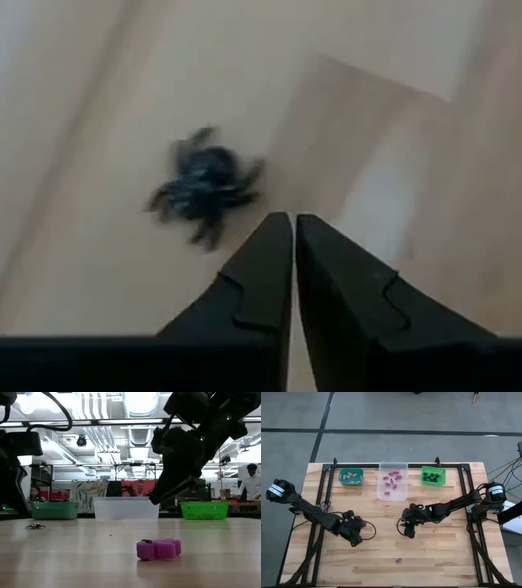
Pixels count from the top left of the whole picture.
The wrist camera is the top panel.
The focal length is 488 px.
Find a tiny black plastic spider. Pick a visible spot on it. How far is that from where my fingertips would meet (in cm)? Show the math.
Where the fingertips would meet: pixel (295, 235), depth ≈ 11.0 cm
Tiny black plastic spider: pixel (203, 182), depth ≈ 13.9 cm
Forward = object depth - fingertip depth = 13.9 - 11.0 = 2.9 cm
Right of the fingertips ≈ -2.4 cm
Down from the fingertips ≈ -1.0 cm
Total distance = sqrt(forward^2 + right^2 + down^2) = sqrt(2.9^2 + (-2.4)^2 + (-1.0)^2) = 3.9 cm
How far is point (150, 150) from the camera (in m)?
0.142
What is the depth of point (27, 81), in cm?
14.8
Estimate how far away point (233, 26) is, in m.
0.148
